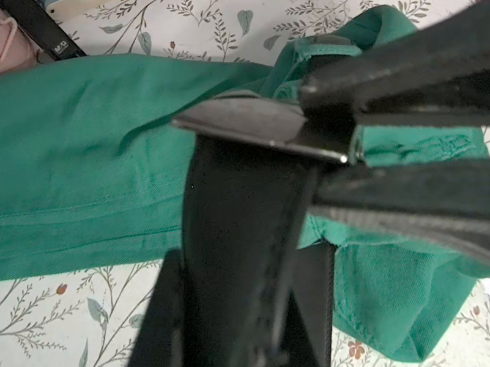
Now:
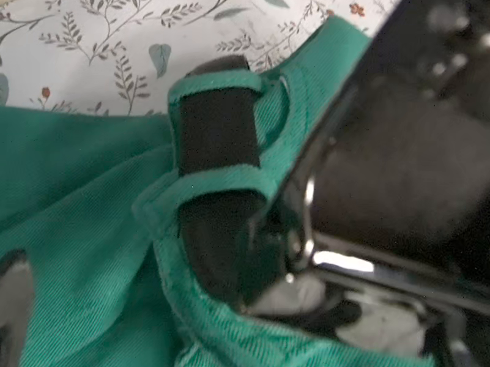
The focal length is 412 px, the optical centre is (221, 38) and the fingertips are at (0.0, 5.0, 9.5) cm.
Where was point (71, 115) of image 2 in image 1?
[187, 61]
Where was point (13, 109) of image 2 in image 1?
[153, 57]
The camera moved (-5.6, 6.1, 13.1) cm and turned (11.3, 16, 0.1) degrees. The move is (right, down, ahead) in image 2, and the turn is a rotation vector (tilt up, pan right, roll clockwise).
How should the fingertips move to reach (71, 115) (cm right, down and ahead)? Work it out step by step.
Match in image 1: (187, 61)
Lens distortion: small, but non-square pixels can throw off triangulation
Estimated depth ≈ 27.4 cm
Right of the camera ≈ -9.9 cm
Down from the camera ≈ 4.8 cm
Offset = (right, down, depth) − fingertips = (-9.9, 4.8, 27.4) − (0.0, 5.0, 9.5) = (-9.9, -0.2, 17.9) cm
If I closed now, would that point be between the fingertips? no
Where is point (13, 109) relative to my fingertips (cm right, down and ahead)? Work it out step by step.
Match in image 1: (153, 57)
Lens distortion: small, but non-square pixels can throw off triangulation
Estimated depth ≈ 26.0 cm
Right of the camera ≈ -13.1 cm
Down from the camera ≈ 4.2 cm
Offset = (right, down, depth) − fingertips = (-13.1, 4.2, 26.0) − (0.0, 5.0, 9.5) = (-13.1, -0.8, 16.5) cm
If I closed now, would that point be between the fingertips? no
